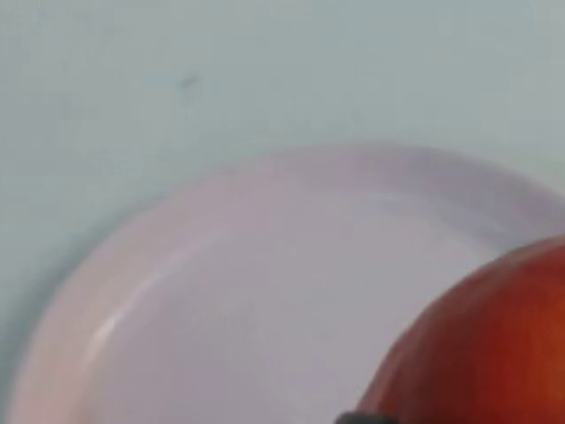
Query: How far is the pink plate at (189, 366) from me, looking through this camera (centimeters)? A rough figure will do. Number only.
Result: 32
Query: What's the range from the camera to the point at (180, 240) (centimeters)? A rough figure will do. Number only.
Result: 34
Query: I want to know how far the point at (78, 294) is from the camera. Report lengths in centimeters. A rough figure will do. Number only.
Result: 32
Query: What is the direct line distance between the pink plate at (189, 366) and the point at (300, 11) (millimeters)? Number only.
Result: 156
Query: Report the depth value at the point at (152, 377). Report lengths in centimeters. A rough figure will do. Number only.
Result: 32
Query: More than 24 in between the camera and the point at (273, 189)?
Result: No.
